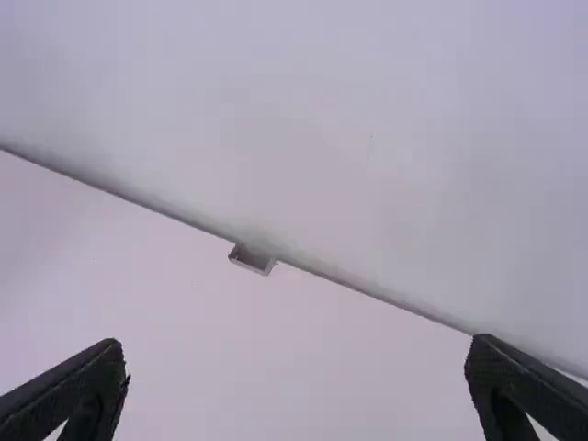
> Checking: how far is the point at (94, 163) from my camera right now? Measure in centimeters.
roughly 58 cm
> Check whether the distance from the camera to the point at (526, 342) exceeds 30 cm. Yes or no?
yes
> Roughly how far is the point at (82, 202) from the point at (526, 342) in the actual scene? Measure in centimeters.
roughly 67 cm
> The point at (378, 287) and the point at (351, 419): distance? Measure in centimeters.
roughly 18 cm
